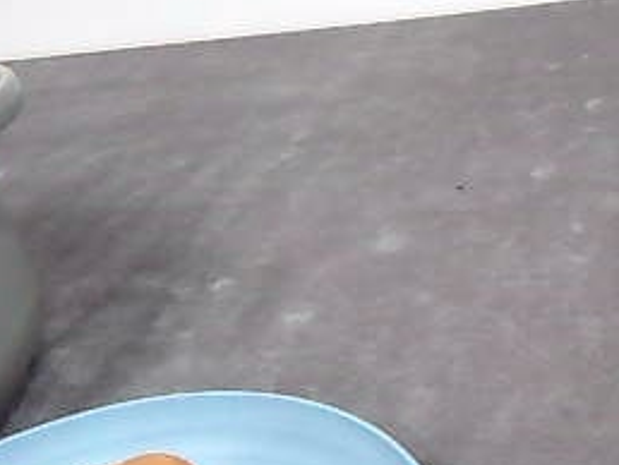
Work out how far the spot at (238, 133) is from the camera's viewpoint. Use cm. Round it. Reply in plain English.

Seen from the camera, the spot at (238, 133) lies at a depth of 66 centimetres.

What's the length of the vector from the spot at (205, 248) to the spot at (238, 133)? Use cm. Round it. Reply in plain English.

The spot at (205, 248) and the spot at (238, 133) are 15 centimetres apart.

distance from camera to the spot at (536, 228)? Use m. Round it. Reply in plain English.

Measured from the camera, the spot at (536, 228) is 0.47 metres away.

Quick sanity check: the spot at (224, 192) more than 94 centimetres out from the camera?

Nope.

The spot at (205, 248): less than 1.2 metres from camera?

Yep.

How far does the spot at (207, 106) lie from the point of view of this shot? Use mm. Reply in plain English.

The range from the camera to the spot at (207, 106) is 717 millimetres.

